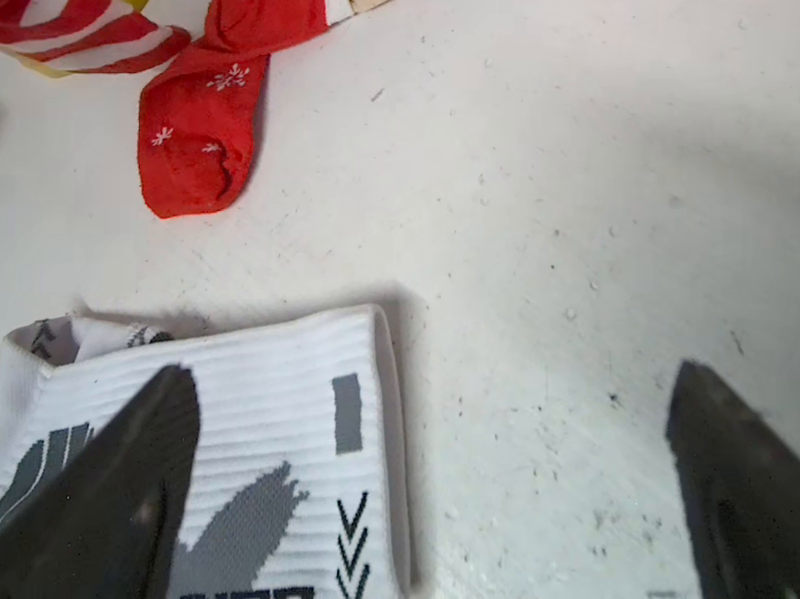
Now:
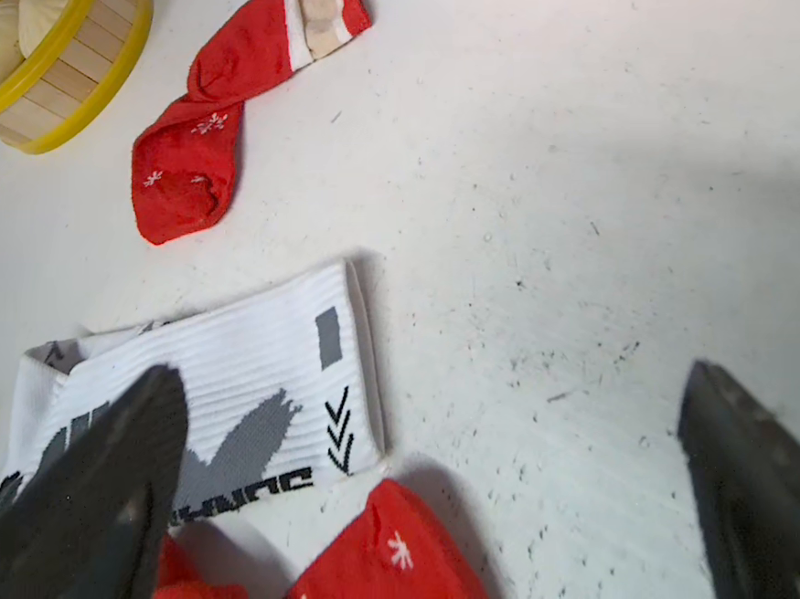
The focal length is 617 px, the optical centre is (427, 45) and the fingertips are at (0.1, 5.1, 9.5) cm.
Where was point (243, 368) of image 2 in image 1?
[242, 421]
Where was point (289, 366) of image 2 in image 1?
[297, 432]
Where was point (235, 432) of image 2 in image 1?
[225, 513]
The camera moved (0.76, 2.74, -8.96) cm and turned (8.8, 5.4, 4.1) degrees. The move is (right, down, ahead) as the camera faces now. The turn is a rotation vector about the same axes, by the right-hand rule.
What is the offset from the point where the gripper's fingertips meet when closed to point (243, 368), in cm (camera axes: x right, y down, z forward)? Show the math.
In image 1: (242, 421)
Lens distortion: small
Without the rotation = (242, 421) rotated by (-8.8, -5.4, -4.1) degrees = (185, 600)
Shift in y = 600 - 368 = 232 px
Pixels from centre = 600 - 45 = 555 px
Depth = (focal length * move down - pixels from centre * move ahead) / shift = (617 * 2.74 - 555 * (-8.96)) / 232 = (1690.58 - (-4972.8)) / 232 = 6663.38 / 232 = 28.7 cm
Right of the camera ≈ -8.6 cm
Down from the camera ≈ 14.1 cm
Offset = (right, down, depth) - fingertips = (-8.6, 14.1, 28.7) - (0.1, 5.1, 9.5) = (-8.7, 9.0, 19.2) cm
Between the fingers? no
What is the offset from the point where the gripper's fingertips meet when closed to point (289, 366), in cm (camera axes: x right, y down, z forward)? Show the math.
In image 1: (297, 432)
Lens distortion: small
Without the rotation = (297, 432) rotated by (-8.8, -5.4, -4.1) degrees = (251, 604)
Shift in y = 604 - 366 = 238 px
Pixels from centre = 604 - 45 = 559 px
Depth = (focal length * move down - pixels from centre * move ahead) / shift = (617 * 2.74 - 559 * (-8.96)) / 238 = (1690.58 - (-5008.64)) / 238 = 6699.22 / 238 = 28.1 cm
Right of the camera ≈ -6.3 cm
Down from the camera ≈ 13.8 cm
Offset = (right, down, depth) - fingertips = (-6.3, 13.8, 28.1) - (0.1, 5.1, 9.5) = (-6.4, 8.7, 18.6) cm
Between the fingers? no
